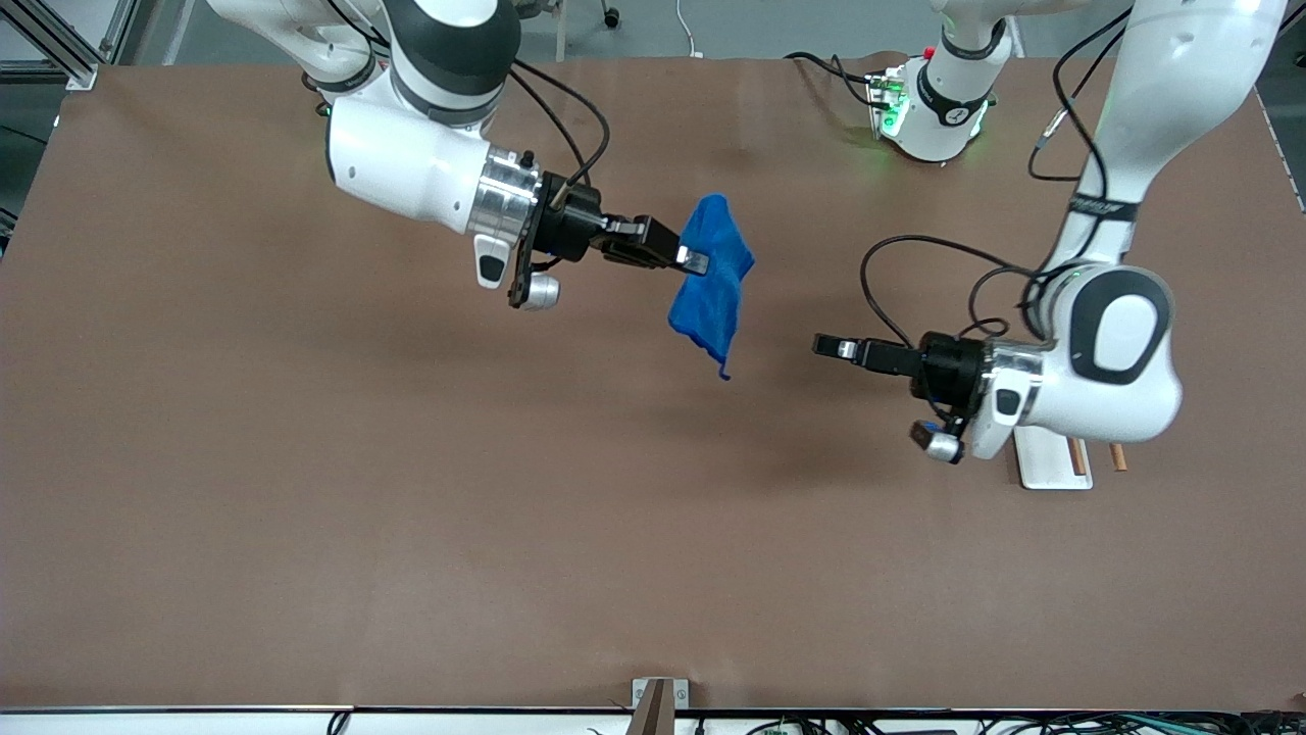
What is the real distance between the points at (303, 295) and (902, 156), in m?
1.157
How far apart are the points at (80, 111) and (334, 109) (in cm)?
127.6
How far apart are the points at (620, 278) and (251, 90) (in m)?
0.892
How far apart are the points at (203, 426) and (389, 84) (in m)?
0.836
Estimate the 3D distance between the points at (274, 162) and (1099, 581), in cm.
162.5
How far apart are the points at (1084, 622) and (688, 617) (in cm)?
59.0
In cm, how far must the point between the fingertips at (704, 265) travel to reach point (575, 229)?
15.0
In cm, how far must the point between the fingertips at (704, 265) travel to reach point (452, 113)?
28.0
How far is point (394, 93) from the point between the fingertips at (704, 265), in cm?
33.1
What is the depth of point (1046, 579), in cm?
101.5
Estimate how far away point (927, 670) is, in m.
0.975
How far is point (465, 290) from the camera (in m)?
1.208
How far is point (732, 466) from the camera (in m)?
1.086
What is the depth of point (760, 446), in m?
1.097
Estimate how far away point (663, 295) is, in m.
1.196
